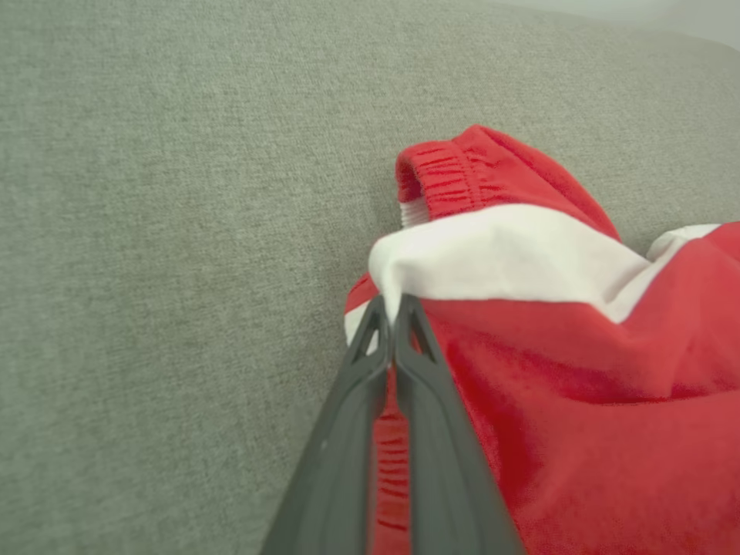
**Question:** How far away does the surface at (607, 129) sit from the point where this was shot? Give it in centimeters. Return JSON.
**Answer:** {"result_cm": 20.1}

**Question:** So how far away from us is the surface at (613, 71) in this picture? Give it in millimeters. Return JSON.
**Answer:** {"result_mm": 231}

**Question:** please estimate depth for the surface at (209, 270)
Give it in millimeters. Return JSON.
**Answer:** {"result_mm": 116}

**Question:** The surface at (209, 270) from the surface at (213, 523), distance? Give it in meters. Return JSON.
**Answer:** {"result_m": 0.068}

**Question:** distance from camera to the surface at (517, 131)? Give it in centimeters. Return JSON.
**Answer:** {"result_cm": 17.7}

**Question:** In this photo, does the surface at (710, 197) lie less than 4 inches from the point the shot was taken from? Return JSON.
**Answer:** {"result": false}

